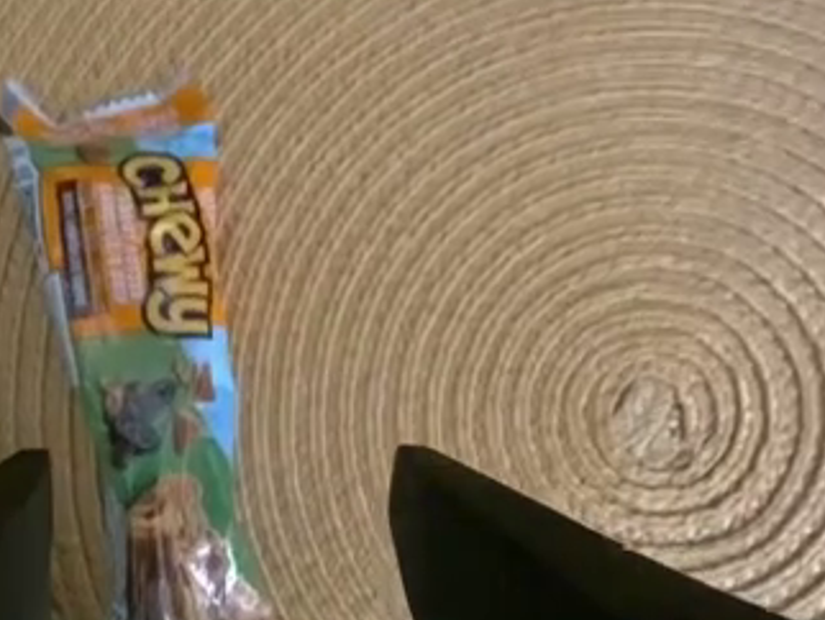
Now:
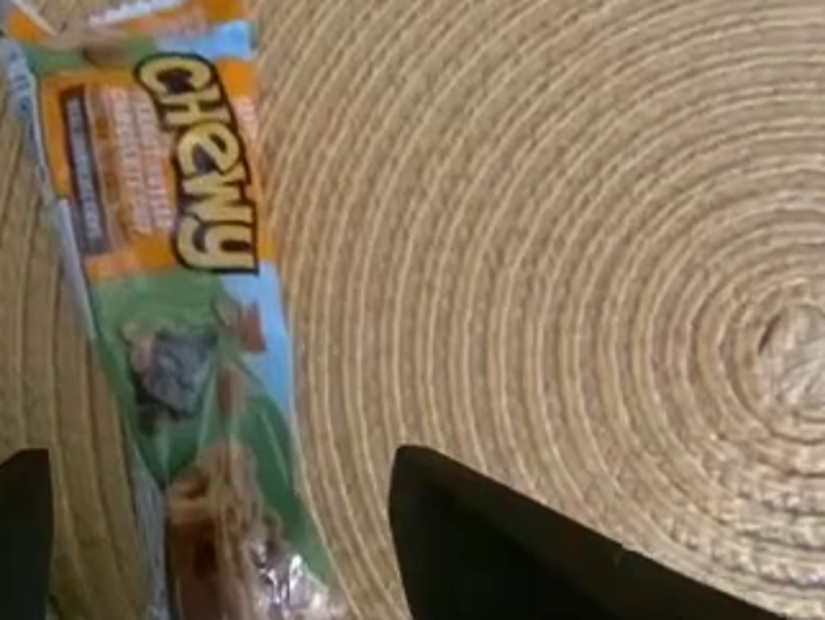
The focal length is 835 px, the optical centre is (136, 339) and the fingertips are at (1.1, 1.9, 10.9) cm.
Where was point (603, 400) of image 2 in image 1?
[489, 448]
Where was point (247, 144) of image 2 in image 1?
[207, 231]
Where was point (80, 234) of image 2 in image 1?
[69, 301]
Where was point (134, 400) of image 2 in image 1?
[107, 439]
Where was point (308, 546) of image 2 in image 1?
[243, 559]
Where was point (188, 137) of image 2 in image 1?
[159, 225]
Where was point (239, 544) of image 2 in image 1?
[186, 555]
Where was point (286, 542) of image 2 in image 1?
[225, 554]
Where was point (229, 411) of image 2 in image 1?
[182, 449]
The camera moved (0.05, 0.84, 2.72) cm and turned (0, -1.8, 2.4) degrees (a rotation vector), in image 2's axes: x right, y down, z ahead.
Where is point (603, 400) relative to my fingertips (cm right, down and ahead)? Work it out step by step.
Match in image 1: (489, 448)
Lens distortion: small
Corrected for the turn = (489, 448) rotated by (0, 1.8, -2.4) degrees = (525, 434)
Shift in x = 525 − 603 = -78 px
Pixels from centre = 525 − 136 = 389 px
Depth = (focal length × move right − pixels from centre × move ahead) ÷ shift = (835 × 0.05 − 389 × 2.72) ÷ (-78) = (41.75 − 1058.08) ÷ (-78) = -1016.33 ÷ (-78) = 13.0 cm
Right of the camera = (x − centre x) × depth ÷ focal length = (603 − 136) × 13.0 ÷ 835 = 7.3 cm
Down from the camera = (y − centre y) × depth ÷ focal length = (400 − 339) × 13.0 ÷ 835 = 0.9 cm
From the fingertips = (right, down, depth) − fingertips = (7.3, 0.9, 13.0) − (1.1, 1.9, 10.9) = (6.2, -1.0, 2.1) cm
Between the fingers? no
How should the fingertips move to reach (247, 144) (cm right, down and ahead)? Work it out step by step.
Match in image 1: (207, 231)
Lens distortion: small
Corrected for the turn = (207, 231) rotated by (0, 1.8, -2.4) degrees = (229, 227)
Shift in y = 227 − 144 = 83 px
Pixels from centre = 227 − 339 = -112 px
Depth = (focal length × move down − pixels from centre × move ahead) ÷ shift = (835 × 0.84 − (-112) × 2.72) ÷ 83 = (701.4 − (-304.64)) ÷ 83 = 1006.04 ÷ 83 = 12.1 cm
Right of the camera = (x − centre x) × depth ÷ focal length = (247 − 136) × 12.1 ÷ 835 = 1.6 cm
Down from the camera = (y − centre y) × depth ÷ focal length = (144 − 339) × 12.1 ÷ 835 = -2.8 cm
From the fingertips = (right, down, depth) − fingertips = (1.6, -2.8, 12.1) − (1.1, 1.9, 10.9) = (0.5, -4.7, 1.2) cm
Between the fingers? no
